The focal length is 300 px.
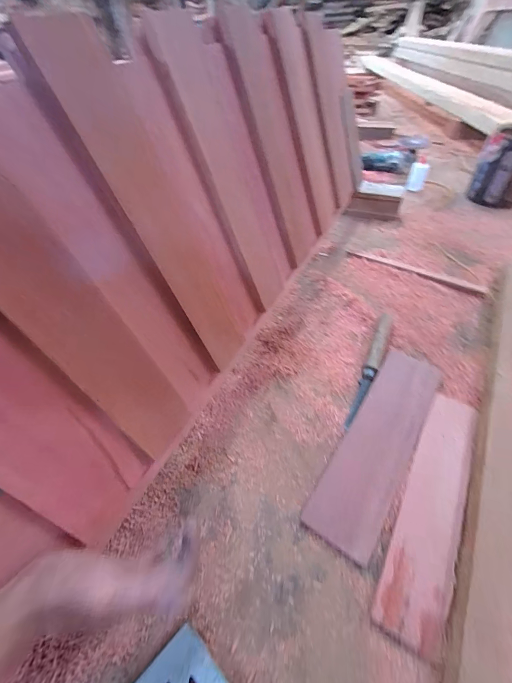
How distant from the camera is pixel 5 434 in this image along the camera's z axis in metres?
0.243

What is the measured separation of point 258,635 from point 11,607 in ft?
0.865

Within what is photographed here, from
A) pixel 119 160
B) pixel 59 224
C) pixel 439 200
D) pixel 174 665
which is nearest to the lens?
pixel 59 224

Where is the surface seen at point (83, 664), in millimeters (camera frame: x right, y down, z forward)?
(-190, 355, 334)

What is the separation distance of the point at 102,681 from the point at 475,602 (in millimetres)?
416

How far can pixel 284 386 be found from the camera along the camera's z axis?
569 mm

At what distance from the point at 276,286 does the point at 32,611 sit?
1.604 ft

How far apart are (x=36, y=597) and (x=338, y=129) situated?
1.015m

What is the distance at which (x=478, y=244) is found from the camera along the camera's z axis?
0.870 metres

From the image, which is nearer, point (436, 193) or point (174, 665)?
point (174, 665)

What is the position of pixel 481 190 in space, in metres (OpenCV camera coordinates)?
(0.758, -0.509, 1.021)

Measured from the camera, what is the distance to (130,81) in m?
0.286

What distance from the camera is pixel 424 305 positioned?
701 millimetres

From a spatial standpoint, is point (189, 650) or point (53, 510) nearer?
point (53, 510)

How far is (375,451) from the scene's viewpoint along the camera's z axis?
1.550 ft

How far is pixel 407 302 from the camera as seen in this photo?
70.8 cm

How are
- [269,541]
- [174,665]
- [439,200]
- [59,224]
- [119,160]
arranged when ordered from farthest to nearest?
1. [439,200]
2. [269,541]
3. [174,665]
4. [119,160]
5. [59,224]

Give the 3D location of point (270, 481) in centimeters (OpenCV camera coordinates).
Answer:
(2.2, 21.2, 45.9)

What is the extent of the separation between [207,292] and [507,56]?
8.041 ft

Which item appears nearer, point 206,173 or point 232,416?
point 206,173

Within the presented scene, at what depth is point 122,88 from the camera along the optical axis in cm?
28.0

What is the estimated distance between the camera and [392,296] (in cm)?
72.3

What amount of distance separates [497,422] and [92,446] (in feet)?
1.807
